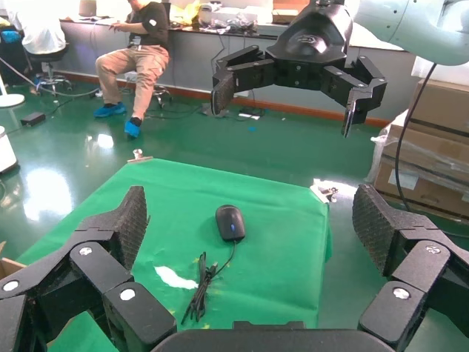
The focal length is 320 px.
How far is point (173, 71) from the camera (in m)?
3.494
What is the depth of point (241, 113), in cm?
322.7
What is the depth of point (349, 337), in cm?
7.1
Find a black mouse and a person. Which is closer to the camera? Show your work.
Black mouse: pixel (230, 221), depth ~ 70.9 cm
Person: pixel (137, 41), depth ~ 282.9 cm
Depths: 70.9 < 282.9
Answer: black mouse
